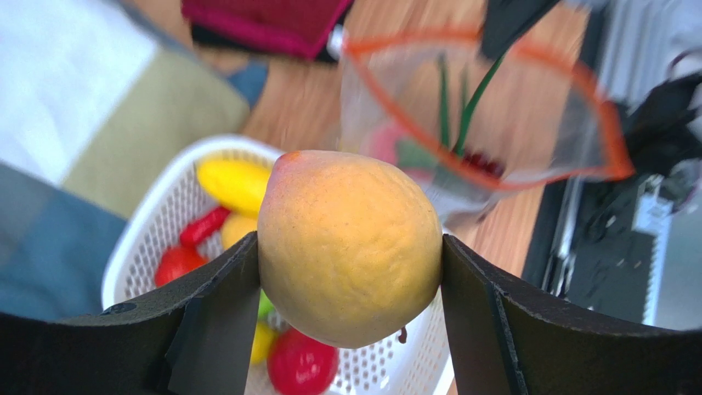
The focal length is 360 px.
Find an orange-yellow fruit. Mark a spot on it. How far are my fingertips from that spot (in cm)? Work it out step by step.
Where the fingertips would meet: pixel (354, 246), depth ~ 14.9 cm
Orange-yellow fruit: pixel (350, 247), depth ~ 12.0 cm
Ahead = object depth - fingertip depth = 12.0 - 14.9 = -2.9 cm
Right of the fingertips ~ -0.1 cm
Down from the fingertips ~ -0.3 cm
Total distance = sqrt(ahead**2 + right**2 + down**2) = sqrt((-2.9)**2 + (-0.1)**2 + (-0.3)**2) = 2.9 cm
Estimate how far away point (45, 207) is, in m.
0.315
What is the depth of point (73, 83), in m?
0.325
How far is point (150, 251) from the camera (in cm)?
39.2
